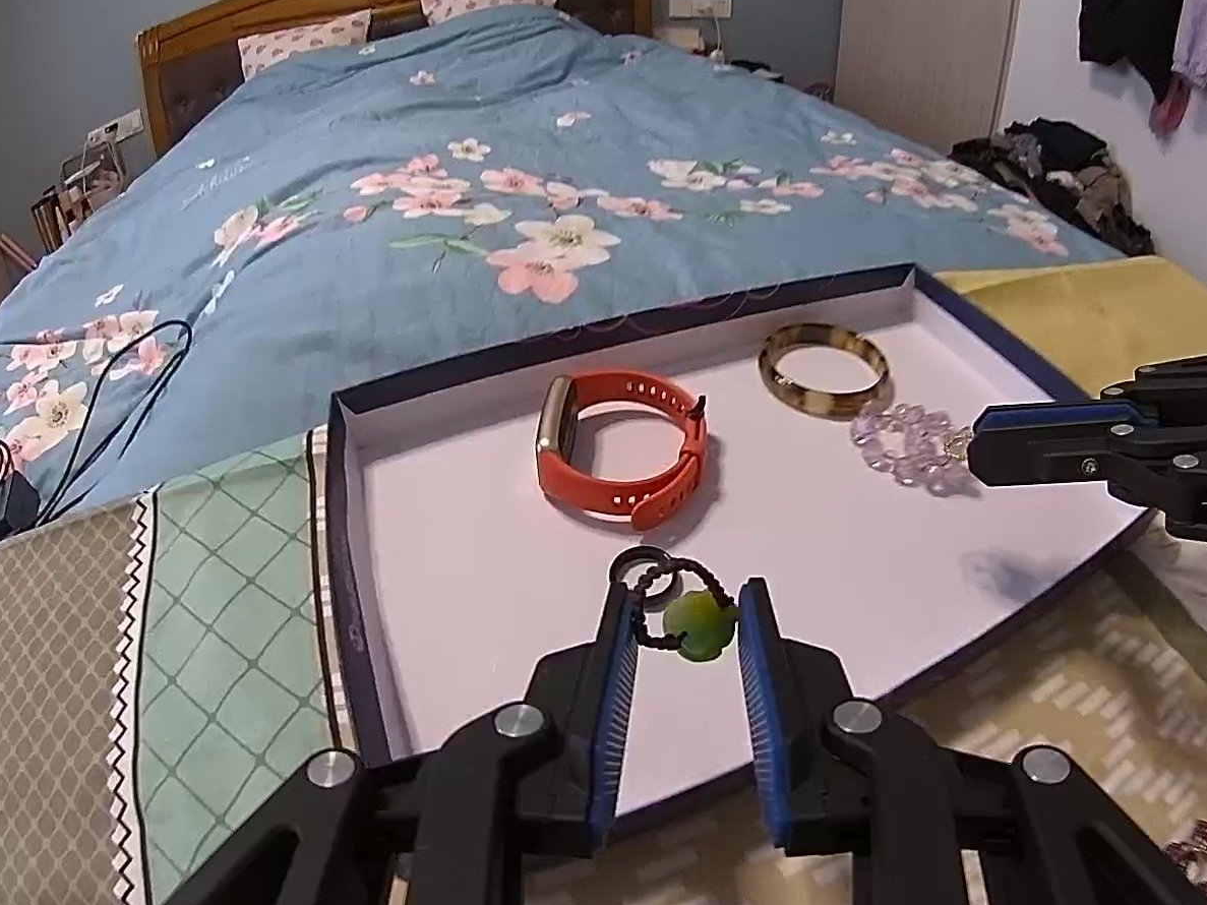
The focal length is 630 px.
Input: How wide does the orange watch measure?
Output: roughly 2.4 inches
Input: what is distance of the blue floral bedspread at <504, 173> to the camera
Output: Looks like 27.8 inches.
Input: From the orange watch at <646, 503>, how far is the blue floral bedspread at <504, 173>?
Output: About 25.4 inches apart.
